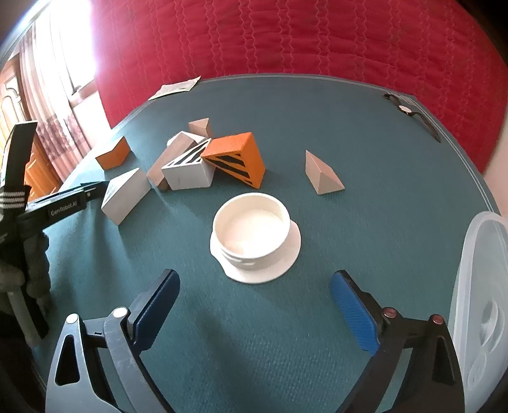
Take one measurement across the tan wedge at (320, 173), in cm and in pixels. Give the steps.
Physical size ≈ 4.2 cm
Opposite edges: (305, 151), (332, 192)
Apparent size = √((332 - 305)² + (192 - 151)²) = 49 px
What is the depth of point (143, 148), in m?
0.253
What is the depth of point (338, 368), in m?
0.080
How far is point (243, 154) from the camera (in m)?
0.148
